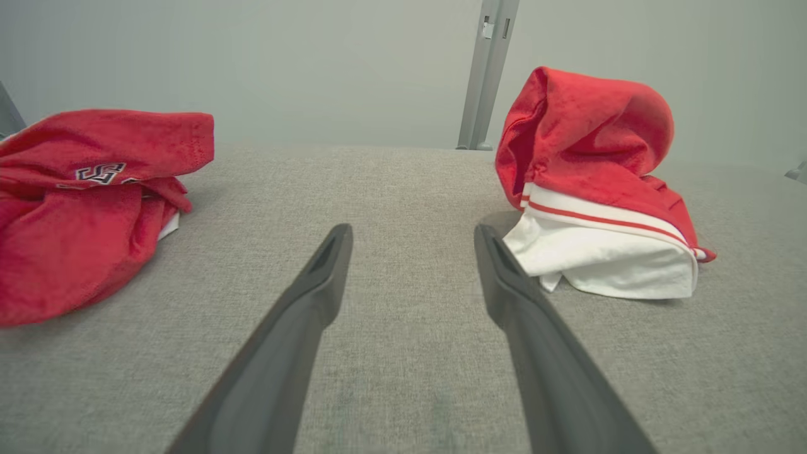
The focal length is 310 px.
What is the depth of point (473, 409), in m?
0.152
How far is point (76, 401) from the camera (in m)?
0.139
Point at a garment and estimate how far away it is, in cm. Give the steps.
Pixel: (93, 197)
Endpoints: (106, 110), (106, 296)
Size in the image = 296 − 110 = 186 px
True size ≈ 11.4 cm
Depth = focal length × true size / size in the image = 310 × 11.4 / 186 = 19.0 cm
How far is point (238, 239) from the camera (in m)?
0.229
